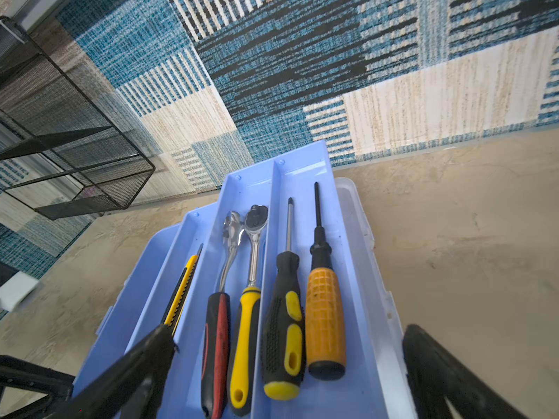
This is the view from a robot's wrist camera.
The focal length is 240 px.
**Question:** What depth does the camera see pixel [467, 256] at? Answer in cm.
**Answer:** Approx. 23.8 centimetres.

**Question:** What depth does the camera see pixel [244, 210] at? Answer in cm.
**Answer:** Approx. 25.7 centimetres.

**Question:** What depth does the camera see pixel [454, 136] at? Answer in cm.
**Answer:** Approx. 36.8 centimetres.

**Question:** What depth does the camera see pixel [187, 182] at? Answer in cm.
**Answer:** Approx. 61.8 centimetres.

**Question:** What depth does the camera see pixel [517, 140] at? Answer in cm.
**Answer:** Approx. 30.5 centimetres.

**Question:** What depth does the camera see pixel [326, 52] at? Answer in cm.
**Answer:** Approx. 34.6 centimetres.

